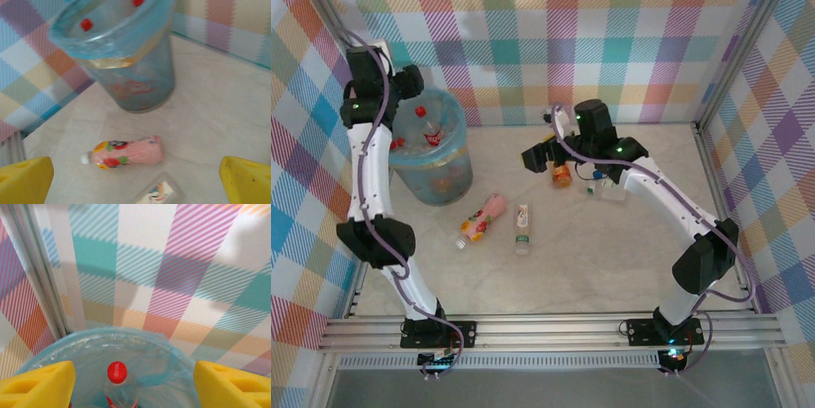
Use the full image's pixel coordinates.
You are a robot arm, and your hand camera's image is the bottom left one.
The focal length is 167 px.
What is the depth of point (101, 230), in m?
0.294
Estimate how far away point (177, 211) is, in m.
0.251
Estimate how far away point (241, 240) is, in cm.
26.4
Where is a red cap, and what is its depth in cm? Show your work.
Pixel: (117, 372)
Edge pixels: (107, 372), (127, 372)
Size in pixels = 127 - 107 = 20 px
Actual size ≈ 2.9 cm
Depth = focal length · actual size / size in pixels = 167 · 2.9 / 20 = 24.2 cm
